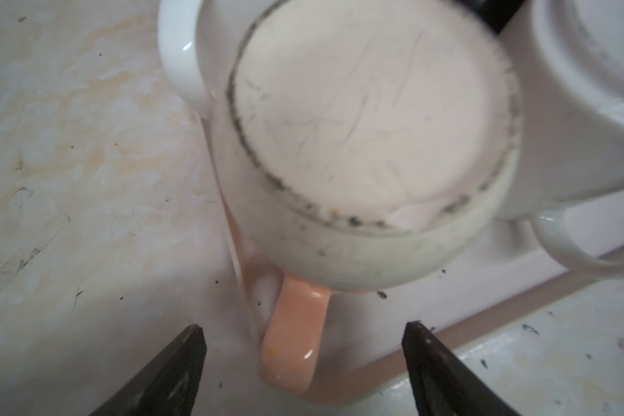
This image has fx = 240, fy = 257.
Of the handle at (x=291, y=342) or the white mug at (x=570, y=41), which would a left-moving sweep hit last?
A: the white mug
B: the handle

B

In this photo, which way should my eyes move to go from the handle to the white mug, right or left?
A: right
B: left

A

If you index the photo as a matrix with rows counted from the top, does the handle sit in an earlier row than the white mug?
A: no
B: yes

A

